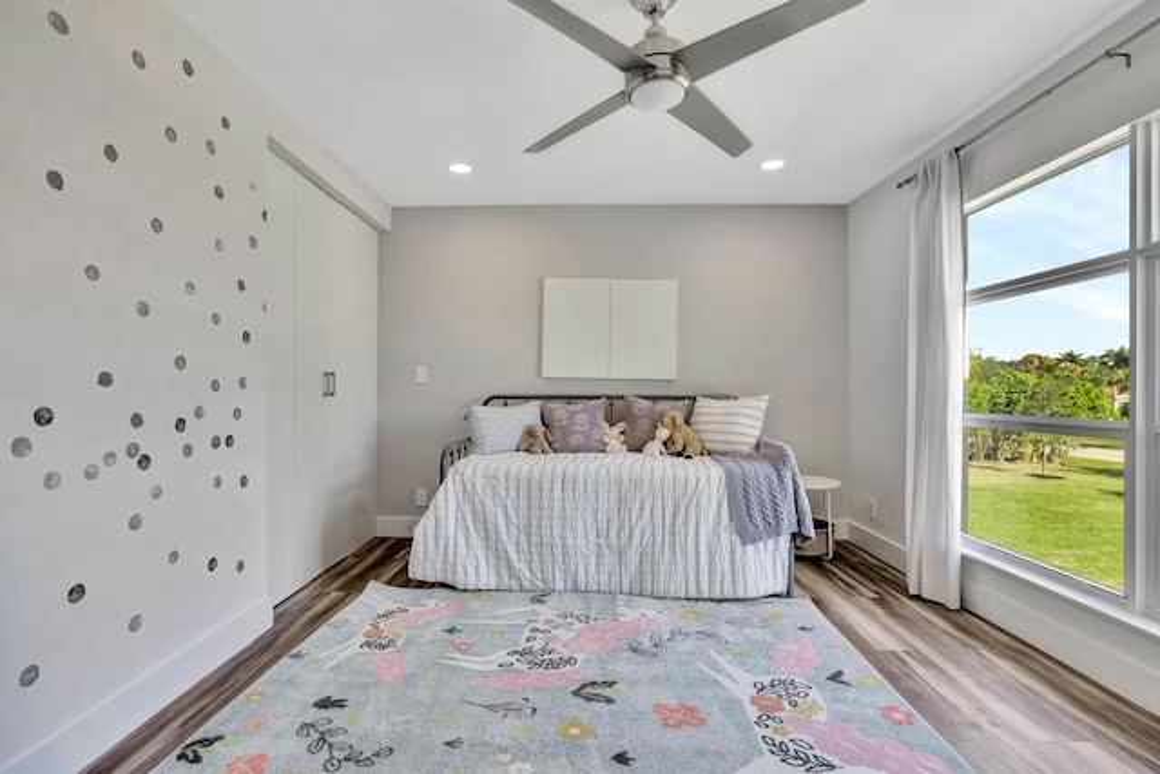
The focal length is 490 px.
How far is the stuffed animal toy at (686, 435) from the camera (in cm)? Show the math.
Edge pixels: (666, 411), (703, 456)
True size ≈ 34.5 cm
Apparent size = √((703 − 666)² + (456 − 411)²) = 58 px
Depth = focal length × true size ÷ apparent size = 490 × 34.5 ÷ 58 = 291.5 cm
